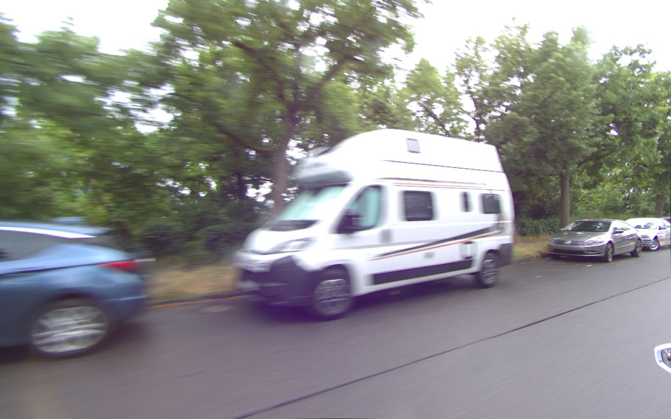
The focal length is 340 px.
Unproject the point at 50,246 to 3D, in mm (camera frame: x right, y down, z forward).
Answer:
(-3077, 356, 3686)

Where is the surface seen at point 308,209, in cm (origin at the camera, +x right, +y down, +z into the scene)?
(-48, -4, 566)

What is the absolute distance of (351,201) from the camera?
17.7 ft

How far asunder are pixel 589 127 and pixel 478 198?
1029cm

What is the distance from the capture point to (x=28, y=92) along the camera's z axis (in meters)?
4.98

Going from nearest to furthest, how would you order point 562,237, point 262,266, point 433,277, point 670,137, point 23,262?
point 23,262 < point 262,266 < point 433,277 < point 562,237 < point 670,137

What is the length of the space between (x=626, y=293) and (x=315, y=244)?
238 inches

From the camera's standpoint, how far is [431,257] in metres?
6.28

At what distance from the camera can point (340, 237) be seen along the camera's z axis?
202 inches

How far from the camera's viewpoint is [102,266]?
12.7 feet

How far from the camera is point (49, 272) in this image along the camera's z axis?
359cm

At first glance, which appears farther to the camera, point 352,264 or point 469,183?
point 469,183

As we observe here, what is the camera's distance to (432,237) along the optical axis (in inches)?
247

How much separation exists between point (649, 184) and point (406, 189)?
27.1 metres

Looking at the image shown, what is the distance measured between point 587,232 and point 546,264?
2.89 m

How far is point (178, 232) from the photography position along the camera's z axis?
10.5m

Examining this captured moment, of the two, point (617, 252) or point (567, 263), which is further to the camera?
point (617, 252)

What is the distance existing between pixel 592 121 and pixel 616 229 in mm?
4410

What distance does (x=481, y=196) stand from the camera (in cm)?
721

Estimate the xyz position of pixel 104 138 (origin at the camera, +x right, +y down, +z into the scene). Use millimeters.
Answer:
(-4772, -1448, 7037)

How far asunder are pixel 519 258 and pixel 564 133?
4.67 metres

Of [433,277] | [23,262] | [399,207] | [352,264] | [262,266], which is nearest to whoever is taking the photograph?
[23,262]

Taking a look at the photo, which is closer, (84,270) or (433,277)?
(84,270)
